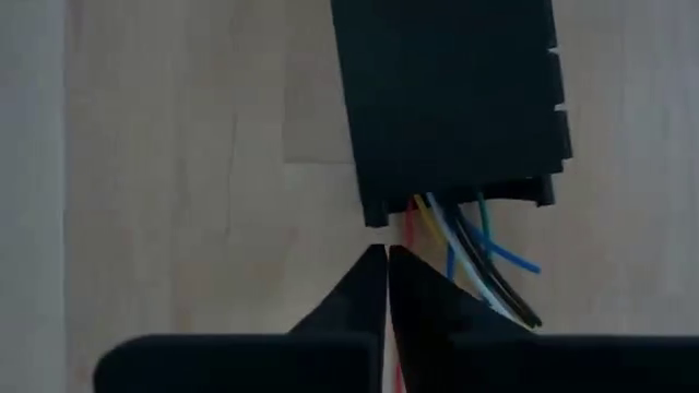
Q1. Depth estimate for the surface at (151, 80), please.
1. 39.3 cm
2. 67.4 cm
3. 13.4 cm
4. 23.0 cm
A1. 3

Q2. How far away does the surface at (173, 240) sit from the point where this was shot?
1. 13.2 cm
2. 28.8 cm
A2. 1

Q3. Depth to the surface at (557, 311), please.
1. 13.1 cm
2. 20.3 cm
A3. 1

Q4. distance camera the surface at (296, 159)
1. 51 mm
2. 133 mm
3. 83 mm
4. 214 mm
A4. 2

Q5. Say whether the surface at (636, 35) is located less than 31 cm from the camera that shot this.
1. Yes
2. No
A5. 1

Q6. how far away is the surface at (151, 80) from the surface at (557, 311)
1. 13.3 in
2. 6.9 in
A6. 2

